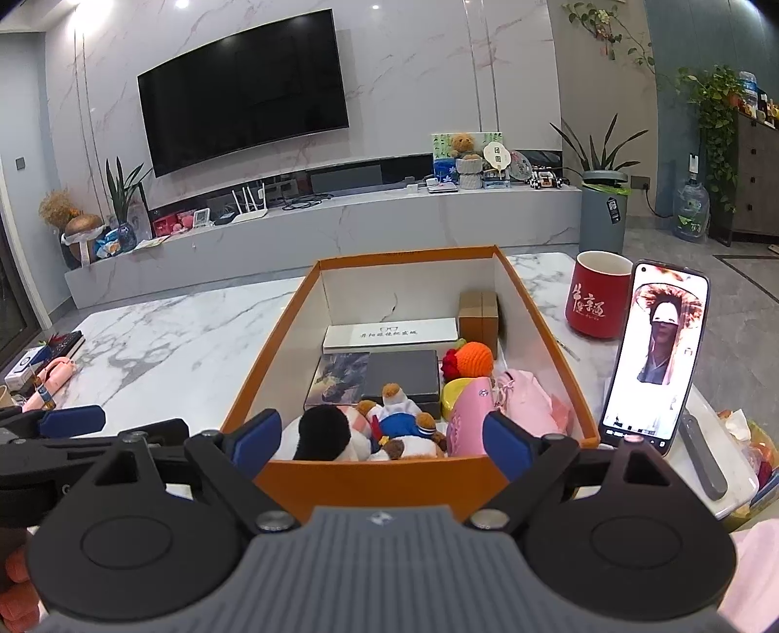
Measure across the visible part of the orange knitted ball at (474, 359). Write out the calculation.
Actual size ≈ 3.7 cm
Opposite edges: (457, 361), (492, 358)
Size in pixels = sqrt((492 - 457)^2 + (361 - 358)^2) = 35 px
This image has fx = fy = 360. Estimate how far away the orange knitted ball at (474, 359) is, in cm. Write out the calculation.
Depth = focal length * actual size / size in pixels = 360 * 3.7 / 35 = 38.1 cm
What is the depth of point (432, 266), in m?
0.432
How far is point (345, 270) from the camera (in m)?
0.445
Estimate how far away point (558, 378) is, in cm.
22.4
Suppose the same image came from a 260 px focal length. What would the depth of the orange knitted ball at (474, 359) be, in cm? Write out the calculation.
Depth = focal length * actual size / size in pixels = 260 * 3.7 / 35 = 27.5 cm
